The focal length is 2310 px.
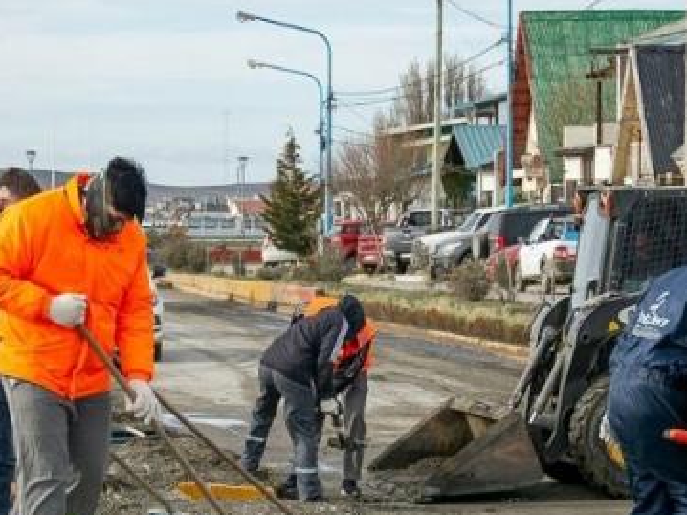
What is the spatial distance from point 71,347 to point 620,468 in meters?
6.62

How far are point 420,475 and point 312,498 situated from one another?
1.83 m

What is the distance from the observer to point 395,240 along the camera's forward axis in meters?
62.5

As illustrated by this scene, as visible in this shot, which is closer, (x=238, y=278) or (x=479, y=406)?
(x=479, y=406)

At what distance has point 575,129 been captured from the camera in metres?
79.6

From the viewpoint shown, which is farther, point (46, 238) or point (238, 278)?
point (238, 278)

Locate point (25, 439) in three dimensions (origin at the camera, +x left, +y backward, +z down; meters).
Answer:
(1.25, -9.11, 0.72)

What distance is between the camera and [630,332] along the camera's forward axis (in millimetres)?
9861

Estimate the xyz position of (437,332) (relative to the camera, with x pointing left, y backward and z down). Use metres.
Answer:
(-1.43, -35.18, 1.14)

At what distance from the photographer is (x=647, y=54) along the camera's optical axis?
68574mm

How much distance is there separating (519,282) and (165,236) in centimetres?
2489

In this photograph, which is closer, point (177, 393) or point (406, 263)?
point (177, 393)

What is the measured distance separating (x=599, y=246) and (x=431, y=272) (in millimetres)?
36298

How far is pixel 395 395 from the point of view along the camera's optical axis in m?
23.5

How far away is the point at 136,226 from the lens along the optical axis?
9.58 metres

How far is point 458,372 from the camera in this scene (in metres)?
27.0

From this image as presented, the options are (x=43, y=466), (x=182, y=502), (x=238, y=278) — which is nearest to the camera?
(x=43, y=466)

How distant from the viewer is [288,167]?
211 feet

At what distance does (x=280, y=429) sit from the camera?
19780 mm

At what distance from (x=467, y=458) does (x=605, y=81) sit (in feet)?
215

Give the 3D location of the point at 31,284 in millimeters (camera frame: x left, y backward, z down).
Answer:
(1234, -9155, 107)

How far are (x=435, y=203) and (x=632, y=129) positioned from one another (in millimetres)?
10525

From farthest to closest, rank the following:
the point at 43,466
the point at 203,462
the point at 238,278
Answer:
the point at 238,278 → the point at 203,462 → the point at 43,466
